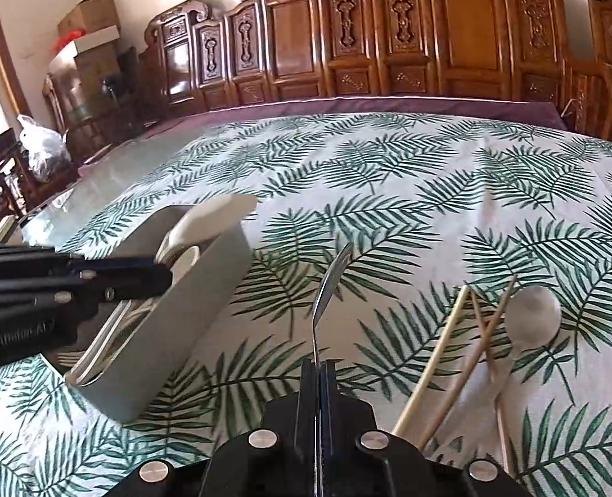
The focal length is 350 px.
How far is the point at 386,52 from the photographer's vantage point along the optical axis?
3.612ft

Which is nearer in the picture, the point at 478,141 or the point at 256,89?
the point at 478,141

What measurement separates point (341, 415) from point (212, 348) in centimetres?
18.9

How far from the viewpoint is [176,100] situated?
1675 mm

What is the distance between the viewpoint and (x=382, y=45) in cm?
109.7

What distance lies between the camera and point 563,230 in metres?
0.275

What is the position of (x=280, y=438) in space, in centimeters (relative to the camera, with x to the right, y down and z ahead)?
(-0.7, 4.7, 7.7)

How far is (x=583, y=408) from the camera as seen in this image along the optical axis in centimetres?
14.6

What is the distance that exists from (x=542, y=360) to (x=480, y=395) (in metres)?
0.054

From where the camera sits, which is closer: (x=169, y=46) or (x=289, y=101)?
(x=289, y=101)

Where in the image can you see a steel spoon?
(328,289)

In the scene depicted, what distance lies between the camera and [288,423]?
0.279 ft

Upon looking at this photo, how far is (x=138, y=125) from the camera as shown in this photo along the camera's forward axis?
1718 millimetres

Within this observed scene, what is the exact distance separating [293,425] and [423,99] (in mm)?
1177

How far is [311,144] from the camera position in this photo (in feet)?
1.804

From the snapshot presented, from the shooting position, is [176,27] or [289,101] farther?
[176,27]

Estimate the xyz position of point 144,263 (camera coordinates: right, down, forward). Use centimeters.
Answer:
(-8.2, 0.6, 16.2)

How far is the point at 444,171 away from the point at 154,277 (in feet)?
1.172
